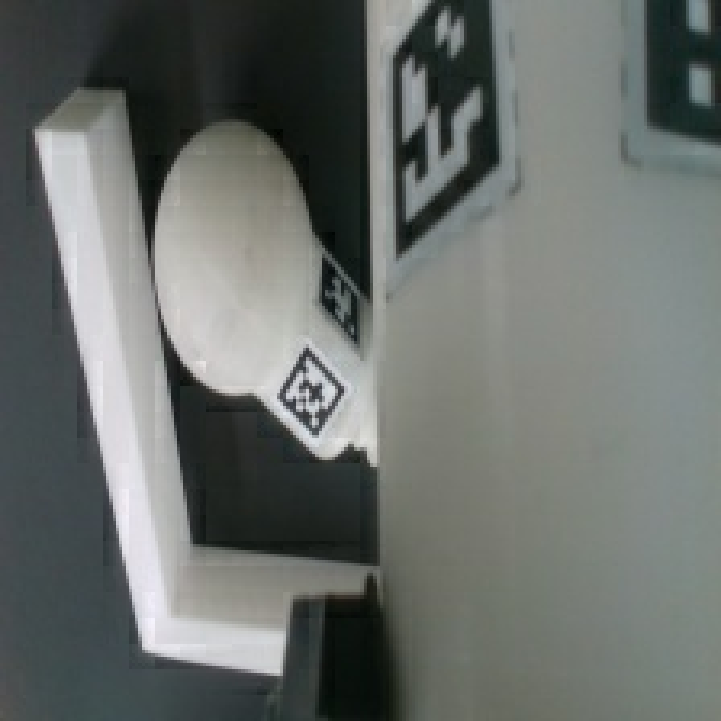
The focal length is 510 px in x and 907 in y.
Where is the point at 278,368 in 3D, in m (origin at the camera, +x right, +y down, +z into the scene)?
(-0.033, 0.003, 0.191)

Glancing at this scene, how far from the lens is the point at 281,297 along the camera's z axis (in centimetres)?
18.0

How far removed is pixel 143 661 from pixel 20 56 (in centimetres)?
21.9

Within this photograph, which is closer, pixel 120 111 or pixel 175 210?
pixel 175 210

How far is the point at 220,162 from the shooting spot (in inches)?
6.90

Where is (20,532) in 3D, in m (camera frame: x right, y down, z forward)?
(-0.207, 0.060, 0.306)

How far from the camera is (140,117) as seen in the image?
21.6cm

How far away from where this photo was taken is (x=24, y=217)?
237 mm

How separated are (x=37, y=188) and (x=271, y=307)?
0.13 meters

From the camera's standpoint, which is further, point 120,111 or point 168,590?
point 168,590

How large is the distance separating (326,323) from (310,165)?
43mm

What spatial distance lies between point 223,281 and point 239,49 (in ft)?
0.21

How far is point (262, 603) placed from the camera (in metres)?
0.28

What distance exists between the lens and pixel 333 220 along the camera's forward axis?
0.22 metres

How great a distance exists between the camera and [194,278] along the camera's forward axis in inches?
6.78

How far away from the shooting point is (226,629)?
0.885ft

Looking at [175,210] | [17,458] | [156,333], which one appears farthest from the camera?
[17,458]

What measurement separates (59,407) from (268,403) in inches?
5.53

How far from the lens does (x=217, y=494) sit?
0.925 feet

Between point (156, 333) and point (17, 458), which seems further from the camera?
point (17, 458)

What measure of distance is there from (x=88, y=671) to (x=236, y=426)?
171 mm

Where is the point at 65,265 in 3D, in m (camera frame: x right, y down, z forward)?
(-0.121, -0.020, 0.206)

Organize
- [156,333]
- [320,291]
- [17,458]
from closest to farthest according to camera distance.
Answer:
1. [320,291]
2. [156,333]
3. [17,458]
